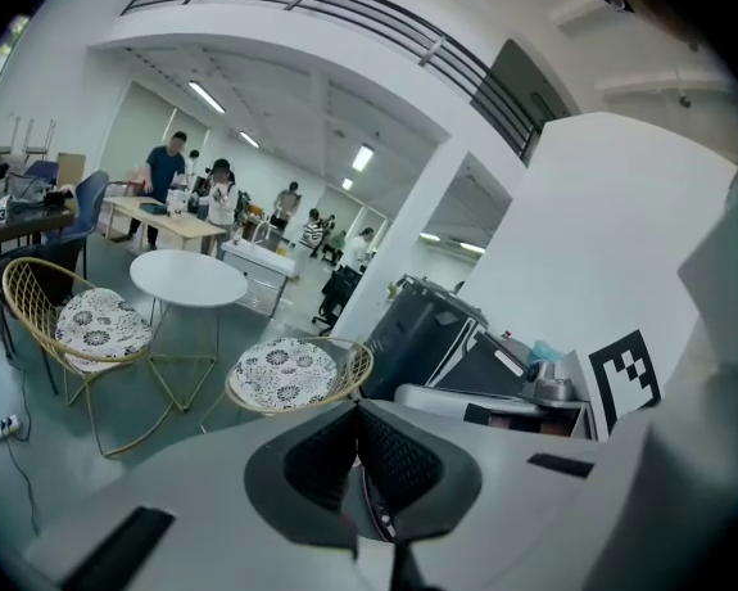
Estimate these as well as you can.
**Question:** Is the surface at [370, 343] less than 0.68 m out from the lens? Reply YES or NO.
**Answer:** NO

**Question:** Need depth of the surface at [457, 302] from the camera.
**Answer:** 1.17 m

**Question:** Depth check: is the surface at [291, 291] in front of the surface at [247, 270] from the camera's point of view? Reply YES or NO.
**Answer:** NO

